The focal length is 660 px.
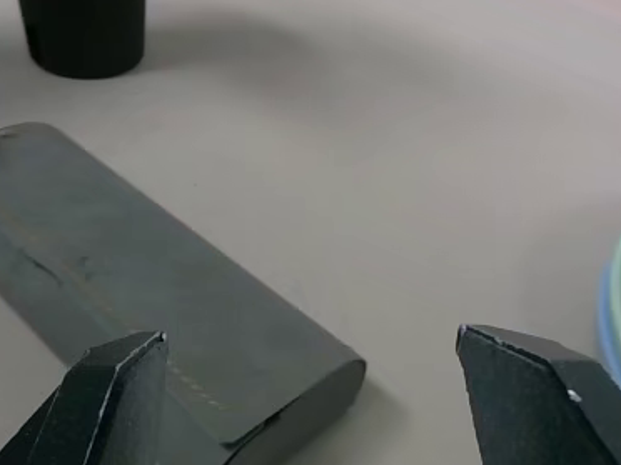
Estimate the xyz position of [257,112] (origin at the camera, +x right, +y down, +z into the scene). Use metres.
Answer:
(-0.025, -0.055, 0.311)

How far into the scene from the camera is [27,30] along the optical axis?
300 mm

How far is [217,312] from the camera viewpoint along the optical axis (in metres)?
0.173

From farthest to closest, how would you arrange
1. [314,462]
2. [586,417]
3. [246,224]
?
[246,224], [314,462], [586,417]

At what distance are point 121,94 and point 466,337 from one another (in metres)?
0.241

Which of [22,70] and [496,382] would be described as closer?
[496,382]

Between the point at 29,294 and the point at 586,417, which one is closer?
the point at 586,417

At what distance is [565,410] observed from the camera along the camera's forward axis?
0.075 m

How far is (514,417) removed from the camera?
8.6 centimetres

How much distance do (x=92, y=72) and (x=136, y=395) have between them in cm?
25.7

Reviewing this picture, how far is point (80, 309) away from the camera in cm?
16.9

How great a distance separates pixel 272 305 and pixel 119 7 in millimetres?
180

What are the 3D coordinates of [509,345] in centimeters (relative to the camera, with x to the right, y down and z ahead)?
(2.6, 1.5, 9.0)

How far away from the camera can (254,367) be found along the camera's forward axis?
158 mm

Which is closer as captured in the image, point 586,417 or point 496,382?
point 586,417

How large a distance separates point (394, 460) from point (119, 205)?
111mm

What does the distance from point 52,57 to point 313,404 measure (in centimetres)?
21.9

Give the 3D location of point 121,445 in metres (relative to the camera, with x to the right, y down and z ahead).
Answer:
(-0.022, 0.024, 0.072)

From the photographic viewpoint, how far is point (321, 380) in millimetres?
159

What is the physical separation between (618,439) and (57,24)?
283 millimetres

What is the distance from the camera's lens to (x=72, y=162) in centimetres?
21.4

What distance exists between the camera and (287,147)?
29.1cm

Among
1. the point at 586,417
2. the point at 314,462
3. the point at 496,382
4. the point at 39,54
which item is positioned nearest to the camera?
the point at 586,417
